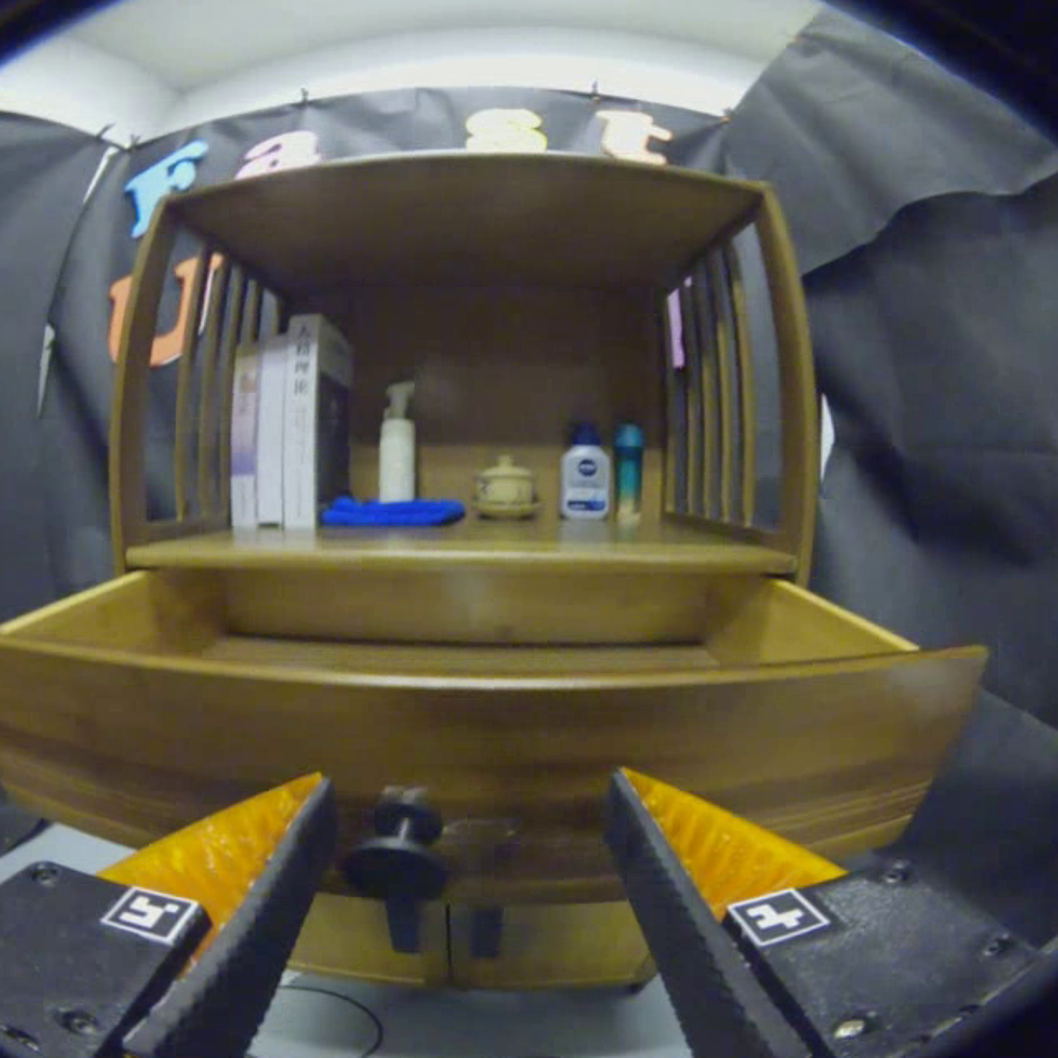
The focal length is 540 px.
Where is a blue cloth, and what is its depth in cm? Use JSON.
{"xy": [420, 513], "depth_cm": 56.7}
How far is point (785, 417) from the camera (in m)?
0.346
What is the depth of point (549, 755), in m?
0.167
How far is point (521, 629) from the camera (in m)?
0.485
